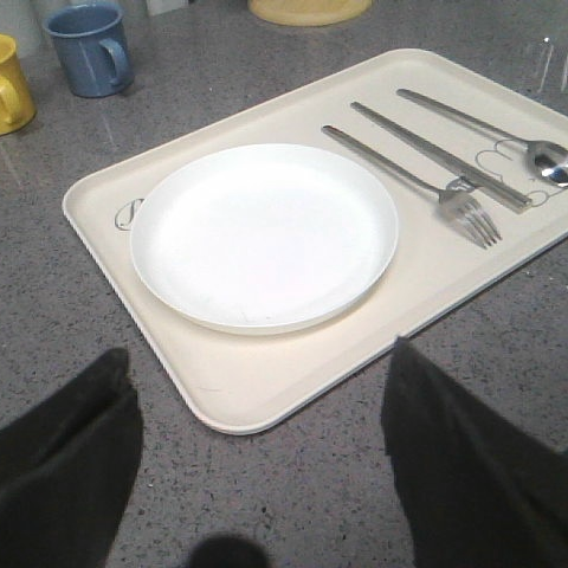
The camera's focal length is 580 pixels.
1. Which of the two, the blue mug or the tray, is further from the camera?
blue mug
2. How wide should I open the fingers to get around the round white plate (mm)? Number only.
179
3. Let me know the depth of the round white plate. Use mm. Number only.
410
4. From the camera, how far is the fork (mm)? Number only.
404
